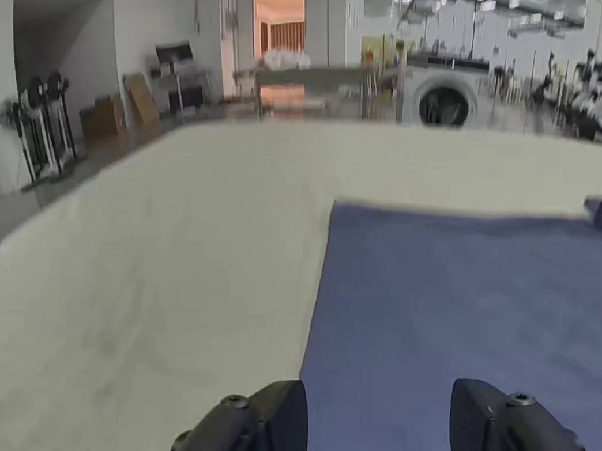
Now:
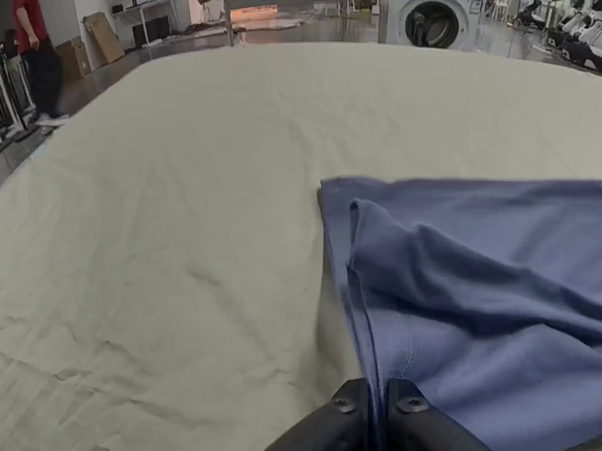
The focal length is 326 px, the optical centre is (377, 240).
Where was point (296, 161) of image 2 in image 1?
[311, 210]
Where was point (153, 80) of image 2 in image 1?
[191, 140]
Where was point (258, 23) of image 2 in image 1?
[285, 101]
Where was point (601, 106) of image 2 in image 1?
[591, 168]
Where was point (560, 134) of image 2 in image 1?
[544, 192]
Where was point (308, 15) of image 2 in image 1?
[333, 97]
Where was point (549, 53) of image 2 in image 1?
[560, 129]
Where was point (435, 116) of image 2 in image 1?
[431, 180]
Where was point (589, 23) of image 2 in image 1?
[596, 96]
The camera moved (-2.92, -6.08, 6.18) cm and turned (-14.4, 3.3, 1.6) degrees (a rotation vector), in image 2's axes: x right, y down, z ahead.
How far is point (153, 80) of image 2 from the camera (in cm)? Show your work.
Same point in image 1: (191, 140)
Lens distortion: too large to triangulate
Estimated depth ≈ 62.3 cm
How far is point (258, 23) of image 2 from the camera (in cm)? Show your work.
Same point in image 1: (285, 101)
Lens distortion: too large to triangulate
Estimated depth ≈ 456.2 cm
